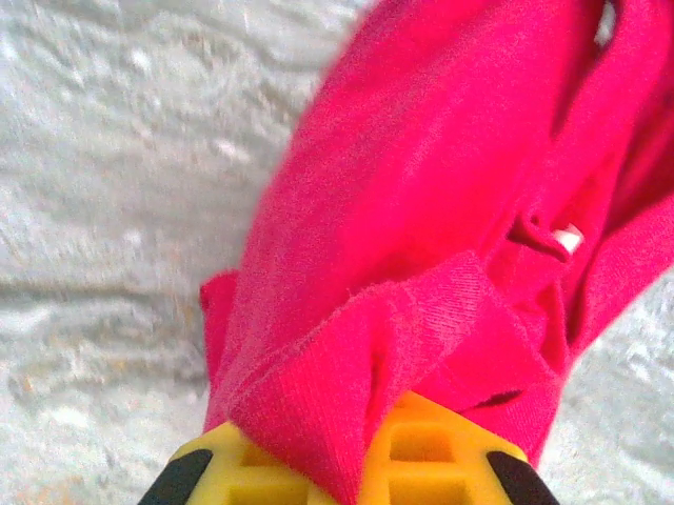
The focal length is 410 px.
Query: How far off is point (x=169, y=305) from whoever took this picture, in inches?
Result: 11 in
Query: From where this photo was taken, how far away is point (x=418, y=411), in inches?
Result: 3 in
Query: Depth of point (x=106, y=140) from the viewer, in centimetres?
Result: 30 cm
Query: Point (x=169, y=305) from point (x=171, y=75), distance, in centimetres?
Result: 21 cm
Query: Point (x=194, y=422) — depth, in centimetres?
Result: 25 cm
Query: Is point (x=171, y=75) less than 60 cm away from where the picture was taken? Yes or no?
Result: yes
